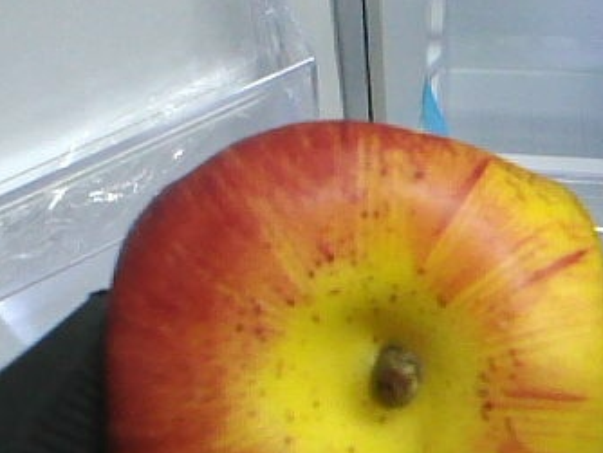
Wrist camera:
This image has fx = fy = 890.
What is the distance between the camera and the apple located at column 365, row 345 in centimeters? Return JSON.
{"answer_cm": 9.5}
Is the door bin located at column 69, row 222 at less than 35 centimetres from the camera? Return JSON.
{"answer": false}
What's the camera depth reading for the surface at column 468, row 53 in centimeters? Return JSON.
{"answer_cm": 121.2}
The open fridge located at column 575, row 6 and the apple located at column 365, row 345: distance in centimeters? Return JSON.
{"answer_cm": 111.8}
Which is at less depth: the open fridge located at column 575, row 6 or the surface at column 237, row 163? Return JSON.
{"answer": "surface at column 237, row 163"}
